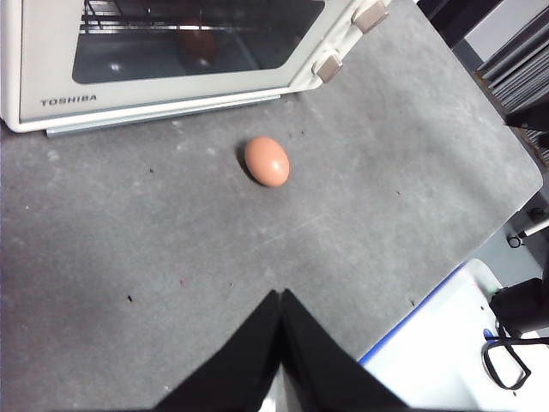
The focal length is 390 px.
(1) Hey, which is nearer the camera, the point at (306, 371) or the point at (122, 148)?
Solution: the point at (306, 371)
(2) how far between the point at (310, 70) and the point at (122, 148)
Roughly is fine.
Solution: 24 cm
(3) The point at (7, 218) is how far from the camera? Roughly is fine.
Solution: 29 cm
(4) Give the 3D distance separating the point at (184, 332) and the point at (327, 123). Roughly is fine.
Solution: 35 cm
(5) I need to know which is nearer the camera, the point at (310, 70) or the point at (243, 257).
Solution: the point at (243, 257)
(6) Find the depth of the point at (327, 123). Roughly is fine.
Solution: 55 cm
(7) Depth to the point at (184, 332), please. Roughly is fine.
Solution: 32 cm
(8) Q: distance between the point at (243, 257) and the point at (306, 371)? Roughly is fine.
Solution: 30 cm
